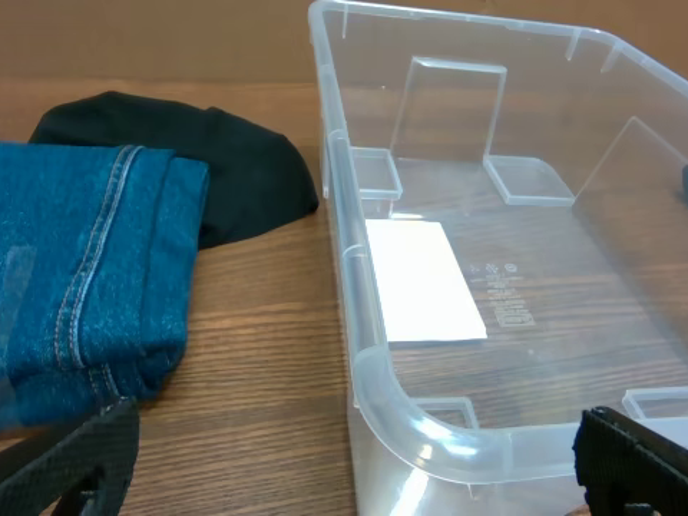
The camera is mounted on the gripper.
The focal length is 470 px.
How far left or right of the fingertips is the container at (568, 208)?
Right 7.7 in.
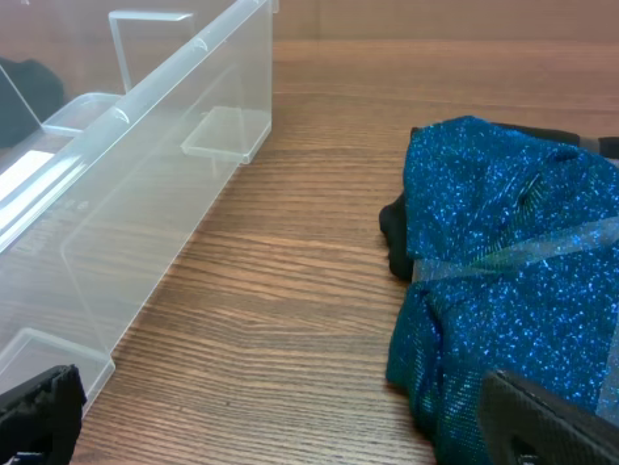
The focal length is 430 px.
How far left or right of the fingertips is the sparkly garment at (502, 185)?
Right 4.3 in.
